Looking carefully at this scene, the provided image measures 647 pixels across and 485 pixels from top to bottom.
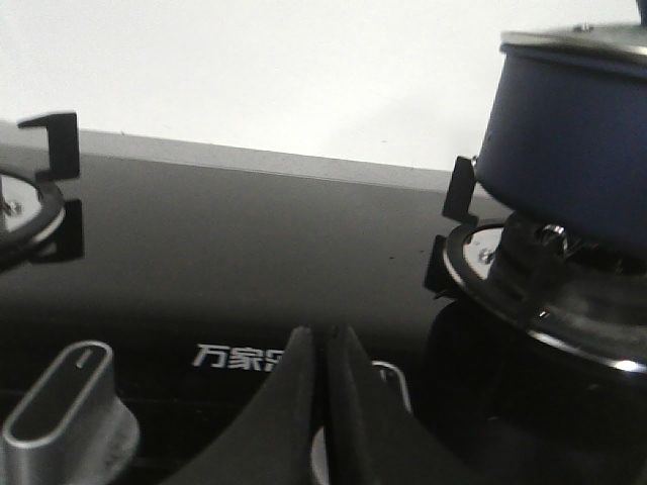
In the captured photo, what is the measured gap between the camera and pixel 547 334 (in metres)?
0.276

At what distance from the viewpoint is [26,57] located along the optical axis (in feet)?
1.647

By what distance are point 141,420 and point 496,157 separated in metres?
0.231

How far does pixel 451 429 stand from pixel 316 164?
1.182 feet

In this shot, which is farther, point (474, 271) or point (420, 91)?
point (420, 91)

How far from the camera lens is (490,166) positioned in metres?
0.301

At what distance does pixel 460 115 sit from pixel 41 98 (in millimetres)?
449

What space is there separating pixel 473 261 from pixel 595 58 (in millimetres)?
152

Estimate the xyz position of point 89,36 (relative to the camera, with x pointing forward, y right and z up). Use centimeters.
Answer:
(49.9, -23.4, 18.3)

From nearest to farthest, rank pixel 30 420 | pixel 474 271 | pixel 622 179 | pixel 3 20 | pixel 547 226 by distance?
pixel 30 420 → pixel 622 179 → pixel 547 226 → pixel 474 271 → pixel 3 20

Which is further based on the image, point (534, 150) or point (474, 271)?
point (474, 271)

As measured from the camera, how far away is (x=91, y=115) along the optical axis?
0.530m

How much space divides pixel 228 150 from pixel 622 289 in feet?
1.283

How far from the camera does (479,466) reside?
193mm

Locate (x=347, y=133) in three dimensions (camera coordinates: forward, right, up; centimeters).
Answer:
(56.0, 2.6, 9.8)

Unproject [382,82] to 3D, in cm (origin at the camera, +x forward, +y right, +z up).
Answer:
(54.0, 6.3, 15.0)

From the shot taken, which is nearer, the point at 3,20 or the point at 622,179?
the point at 622,179

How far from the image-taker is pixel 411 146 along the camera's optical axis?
0.572m

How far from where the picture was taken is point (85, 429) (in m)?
0.146

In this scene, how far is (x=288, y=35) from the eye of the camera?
1.682 feet

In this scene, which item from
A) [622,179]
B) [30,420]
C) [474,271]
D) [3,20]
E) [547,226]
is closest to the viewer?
[30,420]

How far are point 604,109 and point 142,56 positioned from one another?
1.431 ft

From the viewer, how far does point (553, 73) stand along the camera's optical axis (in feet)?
0.812
